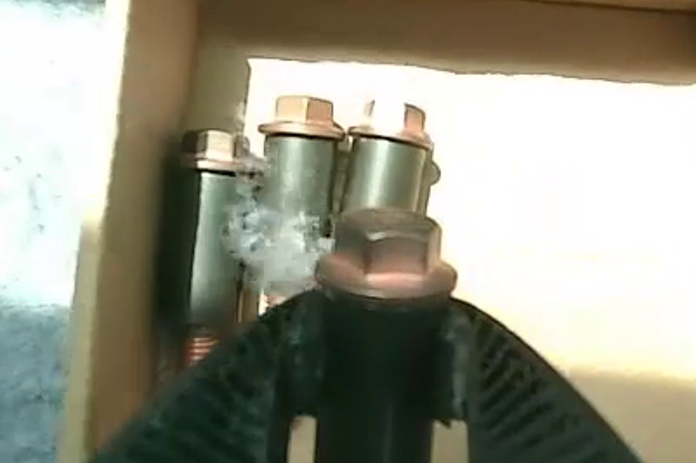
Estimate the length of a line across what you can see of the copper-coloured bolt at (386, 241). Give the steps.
True size ≈ 1.4 cm
Edges: (386, 208), (386, 297)
Size in the image = 297 - 208 = 89 px
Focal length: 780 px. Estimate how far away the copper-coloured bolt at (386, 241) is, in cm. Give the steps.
Depth = focal length × true size / size in the image = 780 × 1.4 / 89 = 12.3 cm
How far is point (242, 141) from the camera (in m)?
0.18
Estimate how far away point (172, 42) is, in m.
0.17
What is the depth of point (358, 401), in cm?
11.5
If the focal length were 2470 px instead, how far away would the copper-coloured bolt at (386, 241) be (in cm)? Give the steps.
Depth = focal length × true size / size in the image = 2470 × 1.4 / 89 = 38.9 cm
